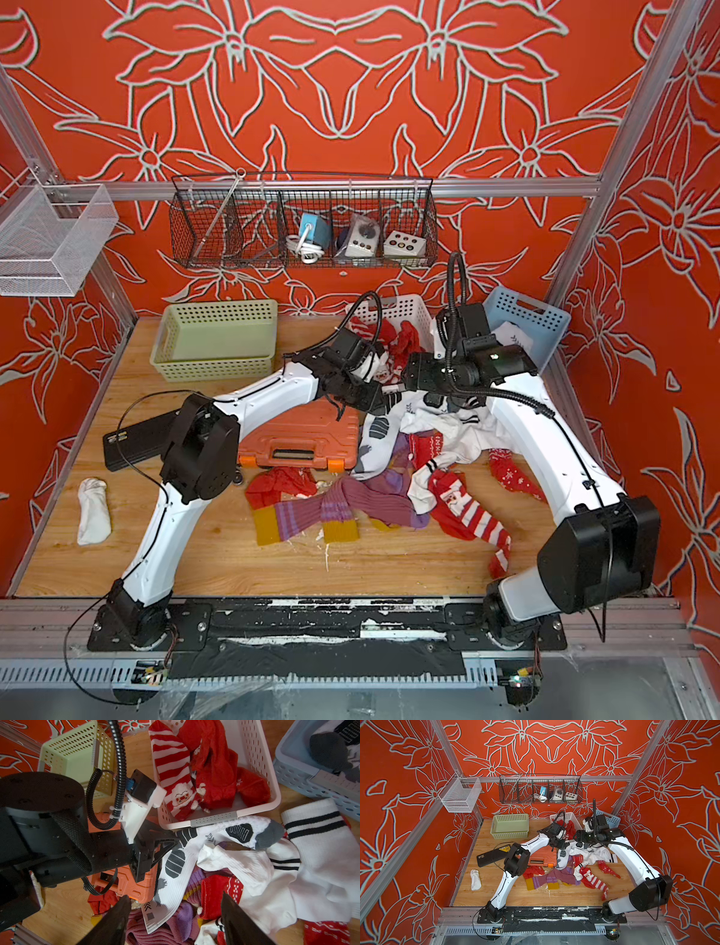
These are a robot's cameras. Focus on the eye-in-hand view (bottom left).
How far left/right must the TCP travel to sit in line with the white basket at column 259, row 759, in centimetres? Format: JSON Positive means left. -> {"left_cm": -14.9}
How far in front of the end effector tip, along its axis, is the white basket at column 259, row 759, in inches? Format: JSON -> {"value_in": 7.8}
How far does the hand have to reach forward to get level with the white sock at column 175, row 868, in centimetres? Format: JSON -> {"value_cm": 15.1}
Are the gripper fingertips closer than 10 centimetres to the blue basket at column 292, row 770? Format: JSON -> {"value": false}
